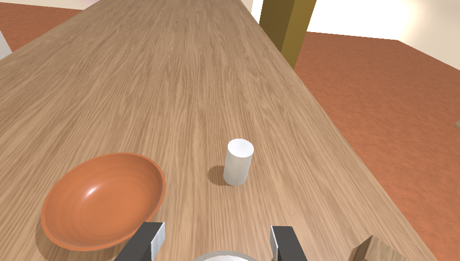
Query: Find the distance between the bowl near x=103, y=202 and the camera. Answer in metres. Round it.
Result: 0.25
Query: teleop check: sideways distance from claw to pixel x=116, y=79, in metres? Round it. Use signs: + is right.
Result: -0.25
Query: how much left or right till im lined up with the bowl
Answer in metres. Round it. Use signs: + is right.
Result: -0.14
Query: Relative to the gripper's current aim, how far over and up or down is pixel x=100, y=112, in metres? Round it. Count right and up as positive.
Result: [-0.23, 0.06]
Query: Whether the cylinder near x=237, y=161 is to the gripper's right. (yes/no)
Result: Yes
